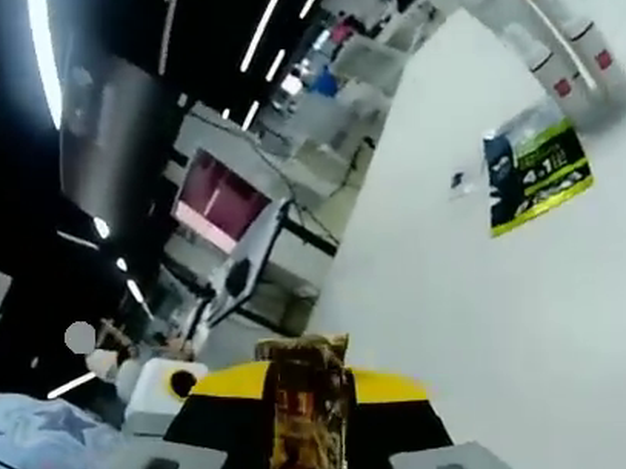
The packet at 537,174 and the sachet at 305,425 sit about 286 millimetres from each other.
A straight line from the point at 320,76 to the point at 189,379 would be 2983 millimetres long.
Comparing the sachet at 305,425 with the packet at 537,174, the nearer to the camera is the sachet.
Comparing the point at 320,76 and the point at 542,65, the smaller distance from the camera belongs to the point at 542,65.
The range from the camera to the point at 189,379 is 210 millimetres.
